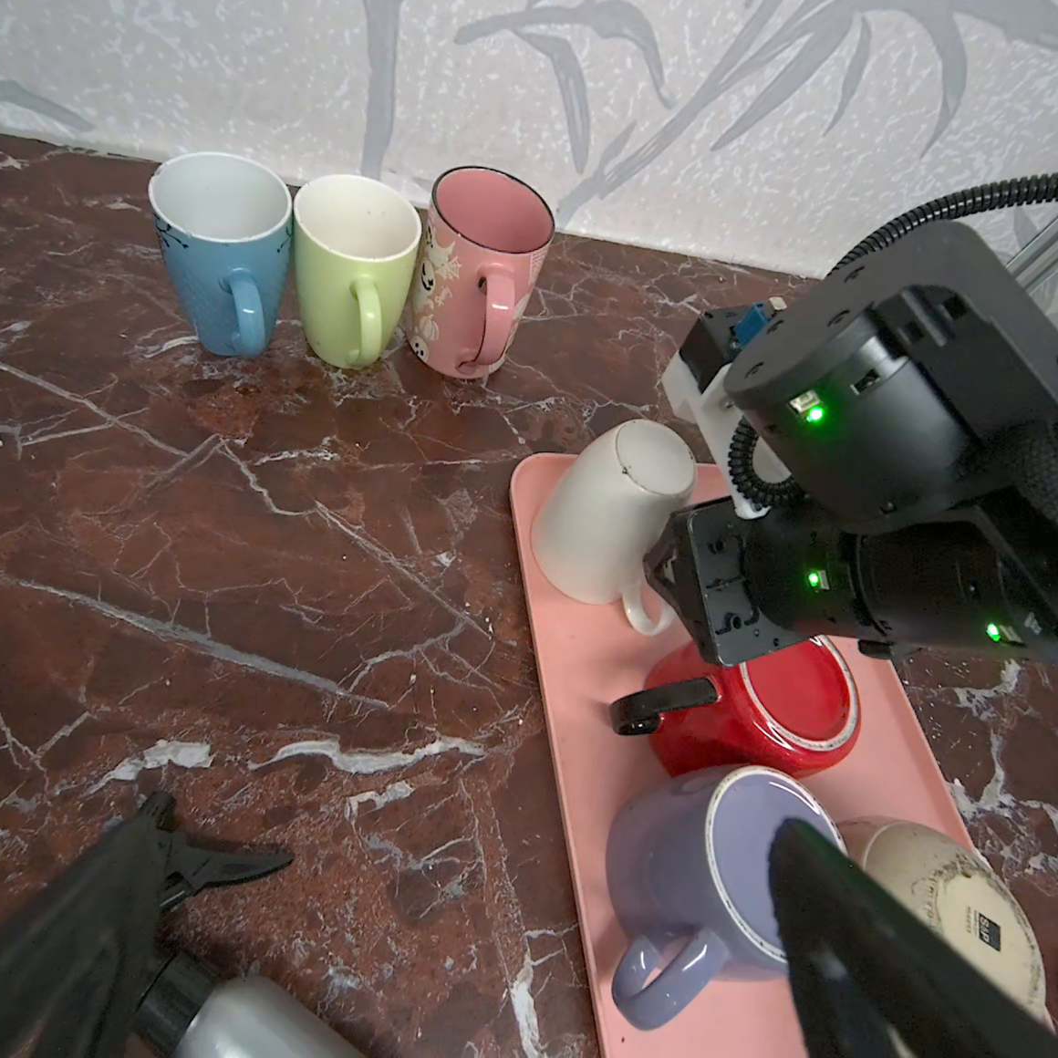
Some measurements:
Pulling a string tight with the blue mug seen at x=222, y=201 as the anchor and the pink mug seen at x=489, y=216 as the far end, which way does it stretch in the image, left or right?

right

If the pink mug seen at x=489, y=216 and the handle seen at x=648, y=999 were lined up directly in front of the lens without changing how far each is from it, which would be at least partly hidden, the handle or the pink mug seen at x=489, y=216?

the pink mug

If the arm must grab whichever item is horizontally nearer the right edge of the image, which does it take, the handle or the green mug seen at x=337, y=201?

the handle

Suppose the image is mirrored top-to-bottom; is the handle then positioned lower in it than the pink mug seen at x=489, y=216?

no

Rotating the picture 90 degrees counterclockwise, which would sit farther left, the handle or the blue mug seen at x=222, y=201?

the blue mug

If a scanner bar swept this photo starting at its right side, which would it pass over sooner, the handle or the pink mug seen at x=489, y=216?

the handle

